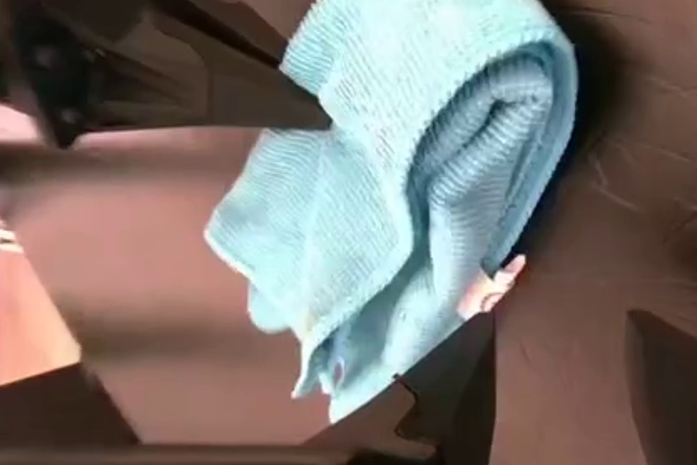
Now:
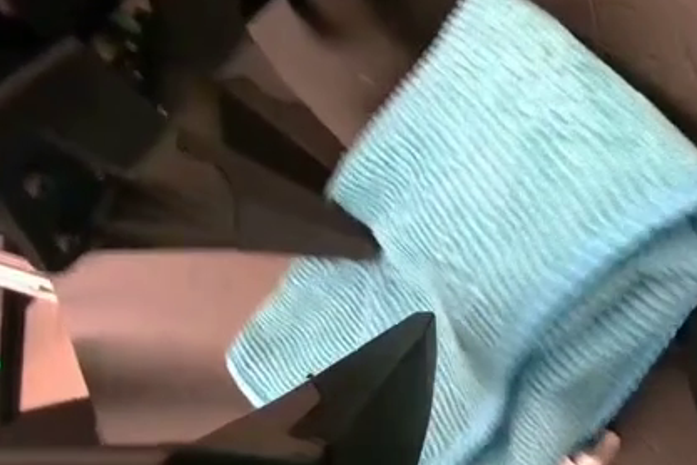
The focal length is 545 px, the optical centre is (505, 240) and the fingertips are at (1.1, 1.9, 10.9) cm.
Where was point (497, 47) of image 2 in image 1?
out of view
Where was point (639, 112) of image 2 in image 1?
out of view
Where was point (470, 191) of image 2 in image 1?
[376, 50]
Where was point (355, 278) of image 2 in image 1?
[308, 145]
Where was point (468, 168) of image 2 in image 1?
[375, 32]
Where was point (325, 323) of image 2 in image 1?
[286, 188]
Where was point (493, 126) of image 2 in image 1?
out of view
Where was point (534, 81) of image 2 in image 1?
out of view
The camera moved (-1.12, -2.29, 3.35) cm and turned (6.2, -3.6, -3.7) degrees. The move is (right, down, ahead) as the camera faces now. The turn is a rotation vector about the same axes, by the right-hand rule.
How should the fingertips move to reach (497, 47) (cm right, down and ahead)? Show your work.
In image 1: out of view, so can't triangulate
Depth ≈ 12.3 cm
Right of the camera = (x - centre x) × depth / focal length = (497 - 505) × 12.3 / 545 = -0.2 cm
Down from the camera = (y - centre y) × depth / focal length = (47 - 240) × 12.3 / 545 = -4.4 cm
From the fingertips = (right, down, depth) - fingertips = (-0.2, -4.4, 12.3) - (1.1, 1.9, 10.9) = (-1.3, -6.3, 1.4) cm
If I closed now, would that point be between the fingertips? no
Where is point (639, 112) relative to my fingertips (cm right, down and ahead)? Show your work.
In image 1: out of view, so can't triangulate
Depth ≈ 10.8 cm
Right of the camera = (x - centre x) × depth / focal length = (639 - 505) × 10.8 / 545 = 2.7 cm
Down from the camera = (y - centre y) × depth / focal length = (112 - 240) × 10.8 / 545 = -2.5 cm
From the fingertips = (right, down, depth) - fingertips = (2.7, -2.5, 10.8) - (1.1, 1.9, 10.9) = (1.6, -4.4, -0.1) cm
If I closed now, would that point be between the fingertips? no
